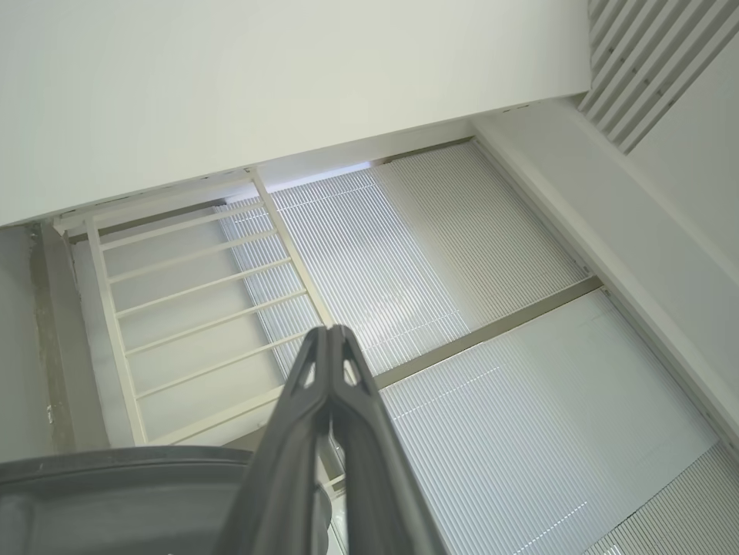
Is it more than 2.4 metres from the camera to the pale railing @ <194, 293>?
Nope
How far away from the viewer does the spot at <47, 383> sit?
1.01 metres
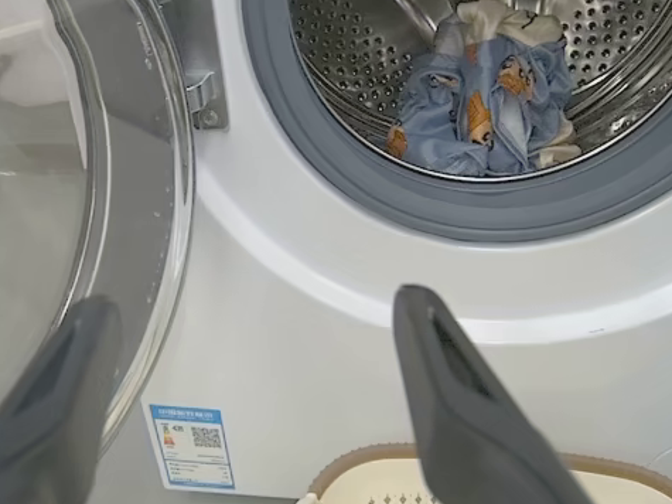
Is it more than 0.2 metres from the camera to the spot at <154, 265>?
Yep
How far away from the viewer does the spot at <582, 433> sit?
0.54 metres
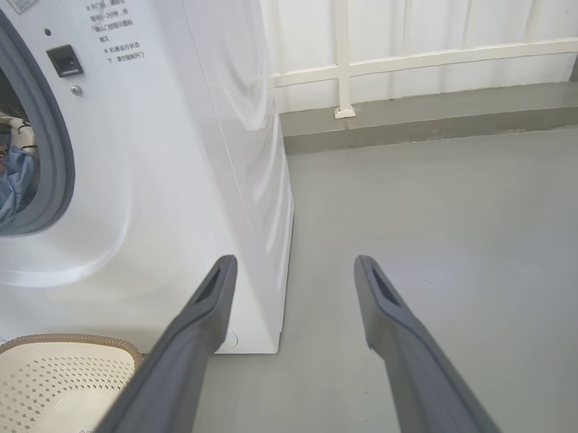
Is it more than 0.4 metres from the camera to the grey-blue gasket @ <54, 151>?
Nope
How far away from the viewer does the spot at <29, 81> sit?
0.22 metres
